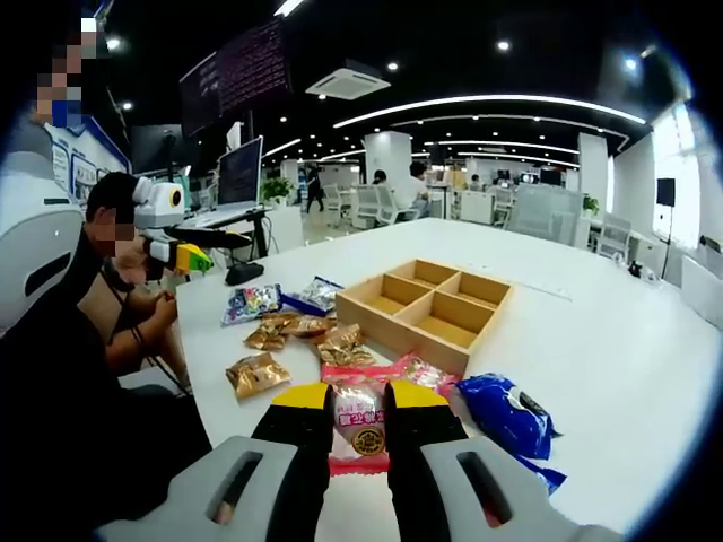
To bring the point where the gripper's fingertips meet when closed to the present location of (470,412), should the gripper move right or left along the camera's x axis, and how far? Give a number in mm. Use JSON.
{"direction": "right", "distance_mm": 96}

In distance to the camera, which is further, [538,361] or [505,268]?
[505,268]

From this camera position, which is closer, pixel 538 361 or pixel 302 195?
pixel 538 361

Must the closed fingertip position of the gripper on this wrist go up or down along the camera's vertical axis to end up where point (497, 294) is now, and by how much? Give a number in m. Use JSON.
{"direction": "up", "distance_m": 0.024}

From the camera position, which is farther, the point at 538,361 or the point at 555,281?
the point at 555,281

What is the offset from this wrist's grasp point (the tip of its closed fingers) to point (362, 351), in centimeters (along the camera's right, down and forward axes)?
(-0.8, 3.6, 14.8)

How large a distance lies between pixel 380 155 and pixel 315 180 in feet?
5.343

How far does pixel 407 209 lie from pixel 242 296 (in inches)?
116.69

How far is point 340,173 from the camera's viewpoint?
521.3 cm

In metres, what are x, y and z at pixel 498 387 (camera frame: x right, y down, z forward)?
(0.120, 0.097, 0.164)

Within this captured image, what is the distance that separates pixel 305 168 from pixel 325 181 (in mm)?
619

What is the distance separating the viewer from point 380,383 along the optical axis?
111mm

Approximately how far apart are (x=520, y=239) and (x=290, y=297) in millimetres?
889

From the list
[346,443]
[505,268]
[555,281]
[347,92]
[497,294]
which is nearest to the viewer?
[346,443]

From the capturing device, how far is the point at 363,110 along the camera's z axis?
162.73 inches

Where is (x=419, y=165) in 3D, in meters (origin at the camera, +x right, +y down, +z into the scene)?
(0.837, -1.538, 3.008)

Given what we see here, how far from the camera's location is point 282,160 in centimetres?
515.5

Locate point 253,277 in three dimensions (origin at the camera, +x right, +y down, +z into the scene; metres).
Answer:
(-0.251, 0.004, 0.528)

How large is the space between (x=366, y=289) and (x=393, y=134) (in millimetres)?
5763

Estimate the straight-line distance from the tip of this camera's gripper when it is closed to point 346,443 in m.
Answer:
0.048

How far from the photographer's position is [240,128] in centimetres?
276.4

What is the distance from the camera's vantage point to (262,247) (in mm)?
943

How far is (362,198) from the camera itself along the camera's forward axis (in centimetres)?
371.5

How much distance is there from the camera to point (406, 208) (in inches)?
124.00

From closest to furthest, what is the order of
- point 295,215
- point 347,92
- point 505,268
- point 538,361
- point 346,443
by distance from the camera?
point 346,443
point 538,361
point 505,268
point 295,215
point 347,92

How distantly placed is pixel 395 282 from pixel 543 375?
268mm

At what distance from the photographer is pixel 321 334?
0.306m
